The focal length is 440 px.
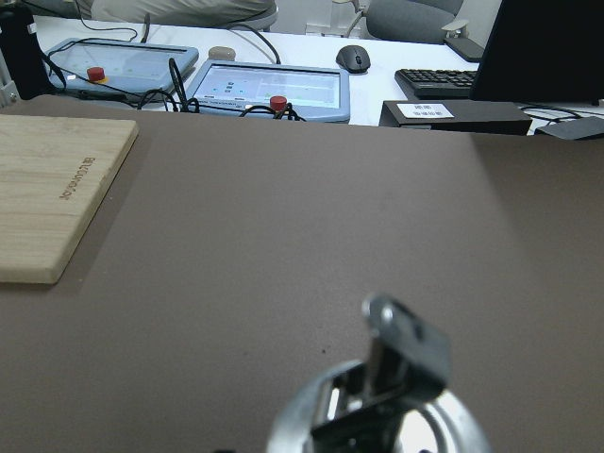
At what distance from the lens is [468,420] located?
0.874ft

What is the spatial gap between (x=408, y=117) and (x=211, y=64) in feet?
1.43

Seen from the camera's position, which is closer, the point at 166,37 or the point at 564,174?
the point at 564,174

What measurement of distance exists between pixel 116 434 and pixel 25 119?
1.285ft

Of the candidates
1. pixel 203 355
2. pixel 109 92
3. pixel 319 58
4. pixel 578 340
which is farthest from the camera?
pixel 319 58

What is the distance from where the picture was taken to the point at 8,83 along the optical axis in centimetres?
52.8

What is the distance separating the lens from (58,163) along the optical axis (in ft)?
1.41

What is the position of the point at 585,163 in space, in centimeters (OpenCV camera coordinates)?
(34.2, -7.4, 52.7)

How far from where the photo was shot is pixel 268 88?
82.0 cm

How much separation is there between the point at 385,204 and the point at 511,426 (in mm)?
228

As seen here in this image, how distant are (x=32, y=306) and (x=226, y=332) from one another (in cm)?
14.5

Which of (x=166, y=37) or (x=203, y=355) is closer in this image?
(x=203, y=355)

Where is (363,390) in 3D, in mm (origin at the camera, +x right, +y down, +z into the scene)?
(27, 74, 196)

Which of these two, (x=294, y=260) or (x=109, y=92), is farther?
(x=109, y=92)

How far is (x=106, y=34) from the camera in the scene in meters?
1.07

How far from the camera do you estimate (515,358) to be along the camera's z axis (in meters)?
0.31

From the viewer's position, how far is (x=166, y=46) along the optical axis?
3.060ft

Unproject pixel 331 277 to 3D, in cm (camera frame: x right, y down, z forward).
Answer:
(2.4, 4.4, 36.0)

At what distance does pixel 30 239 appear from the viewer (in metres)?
0.35

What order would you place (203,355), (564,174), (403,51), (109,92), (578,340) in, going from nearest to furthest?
1. (203,355)
2. (578,340)
3. (564,174)
4. (109,92)
5. (403,51)

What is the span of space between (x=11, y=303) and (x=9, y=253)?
0.04m

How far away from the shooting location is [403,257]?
1.259ft

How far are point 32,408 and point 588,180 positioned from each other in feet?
1.86
